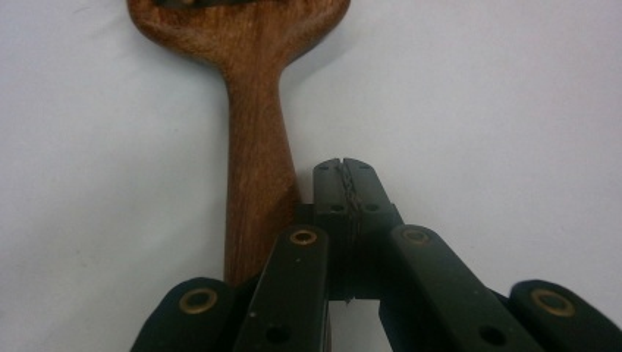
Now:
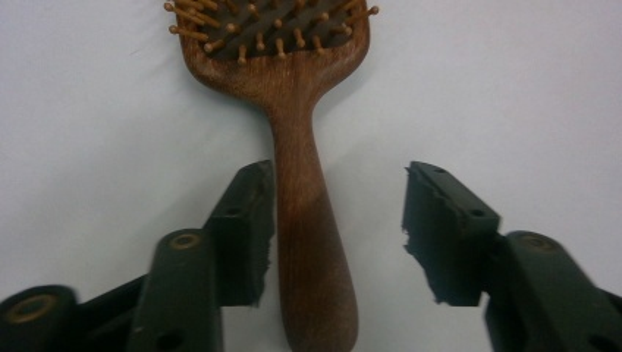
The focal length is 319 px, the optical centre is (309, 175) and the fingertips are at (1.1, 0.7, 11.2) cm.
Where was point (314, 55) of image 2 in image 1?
[283, 4]
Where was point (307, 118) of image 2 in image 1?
[271, 76]
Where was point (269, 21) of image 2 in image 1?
out of view
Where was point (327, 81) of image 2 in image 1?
[298, 36]
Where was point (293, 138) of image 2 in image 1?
[251, 98]
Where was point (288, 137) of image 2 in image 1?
[245, 97]
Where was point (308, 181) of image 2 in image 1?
[268, 150]
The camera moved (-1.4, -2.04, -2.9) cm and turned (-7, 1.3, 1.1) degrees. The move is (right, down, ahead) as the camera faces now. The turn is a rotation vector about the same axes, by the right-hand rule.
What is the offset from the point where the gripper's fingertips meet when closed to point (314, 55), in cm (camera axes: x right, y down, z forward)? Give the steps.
Match in image 1: (283, 4)
Lens distortion: small
Corrected for the turn = (283, 4) rotated by (7, -1.3, -1.1) degrees = (269, -50)
Parallax in y = -50 - 55 = -105 px
Pixels from centre = -50 - 175 = -225 px
Depth = (focal length · move down - pixels from centre · move ahead) / parallax = (319 · (-2.04) - (-225) · (-2.9)) / (-105) = (-650.76 - 652.5) / (-105) = -1303.26 / (-105) = 12.4 cm
Right of the camera = (x - centre x) · depth / focal length = (314 - 309) · 12.4 / 319 = 0.2 cm
Down from the camera = (y - centre y) · depth / focal length = (55 - 175) · 12.4 / 319 = -4.7 cm
From the fingertips = (right, down, depth) - fingertips = (0.2, -4.7, 12.4) - (1.1, 0.7, 11.2) = (-0.9, -5.4, 1.2) cm
Between the fingers? no
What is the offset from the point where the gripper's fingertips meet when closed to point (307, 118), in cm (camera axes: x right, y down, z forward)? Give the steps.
Match in image 1: (271, 76)
Lens distortion: small
Corrected for the turn = (271, 76) rotated by (7, -1.3, -1.1) degrees = (259, 32)
Parallax in y = 32 - 118 = -86 px
Pixels from centre = 32 - 175 = -143 px
Depth = (focal length · move down - pixels from centre · move ahead) / parallax = (319 · (-2.04) - (-143) · (-2.9)) / (-86) = (-650.76 - 414.7) / (-86) = -1065.46 / (-86) = 12.4 cm
Right of the camera = (x - centre x) · depth / focal length = (307 - 309) · 12.4 / 319 = -0.1 cm
Down from the camera = (y - centre y) · depth / focal length = (118 - 175) · 12.4 / 319 = -2.2 cm
From the fingertips = (right, down, depth) - fingertips = (-0.1, -2.2, 12.4) - (1.1, 0.7, 11.2) = (-1.2, -2.9, 1.2) cm
Between the fingers? no
